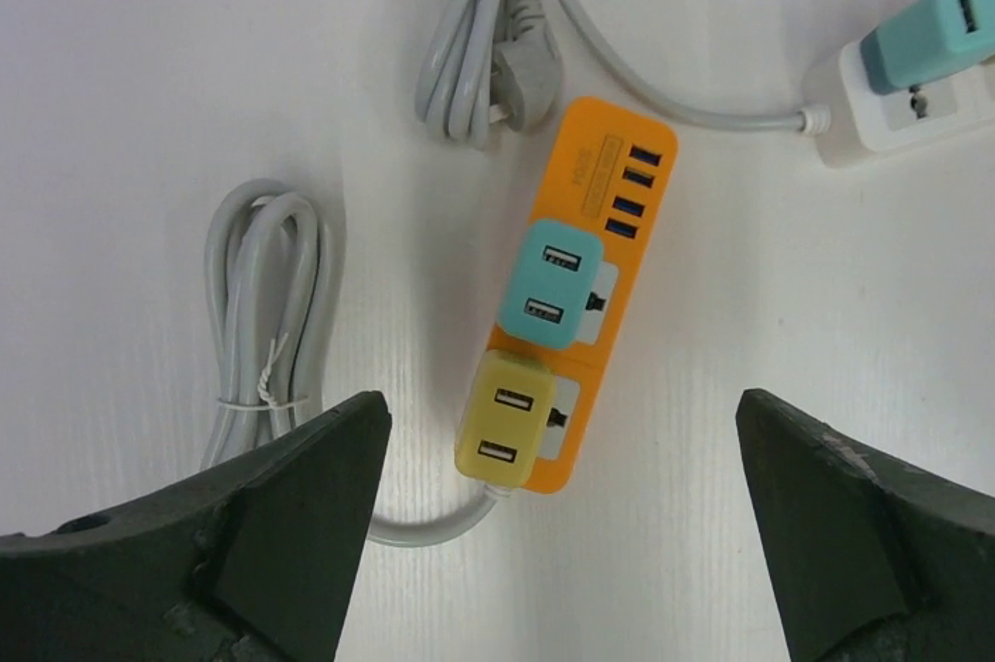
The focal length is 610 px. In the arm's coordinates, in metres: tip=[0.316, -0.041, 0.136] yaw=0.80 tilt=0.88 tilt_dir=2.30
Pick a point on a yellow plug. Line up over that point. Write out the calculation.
Yellow plug: pixel (513, 393)
Where the gripper would land: (550, 380)
Offset right in the picture ≈ -0.013 m
Offset up in the picture ≈ -0.004 m
Picture right, in the arm's axes = (cos(yaw), sin(yaw)) = (cos(0.80), sin(0.80)) = (0.697, 0.717)
Picture up, in the arm's axes = (-sin(yaw), cos(yaw)) = (-0.717, 0.697)
Move = offset right × picture right + offset up × picture up = -0.013 × (0.697, 0.717) + (-0.004) × (-0.717, 0.697) = (-0.006, -0.012) m
Target = tip + move = (0.316, -0.041) + (-0.006, -0.012) = (0.310, -0.053) m
Length of the move = √((-0.006)² + (-0.012)²) = 0.013 m
Lined up already (within 0.02 m)? 0.013 < 0.02, so yes
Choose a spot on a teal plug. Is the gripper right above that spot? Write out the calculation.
Teal plug: pixel (971, 19)
Where the gripper would land: (550, 380)
Offset right in the picture ≈ 0.150 m
Offset up in the picture ≈ 0.125 m
Picture right, in the arm's axes = (cos(yaw), sin(yaw)) = (cos(0.80), sin(0.80)) = (0.697, 0.717)
Picture up, in the arm's axes = (-sin(yaw), cos(yaw)) = (-0.717, 0.697)
Move = offset right × picture right + offset up × picture up = 0.150 × (0.697, 0.717) + 0.125 × (-0.717, 0.697) = (0.015, 0.195) m
Target = tip + move = (0.316, -0.041) + (0.015, 0.195) = (0.331, 0.154) m
Length of the move = √(0.015² + 0.195²) = 0.196 m
Lined up (within 0.02 m)? 0.196 ≥ 0.02, so no
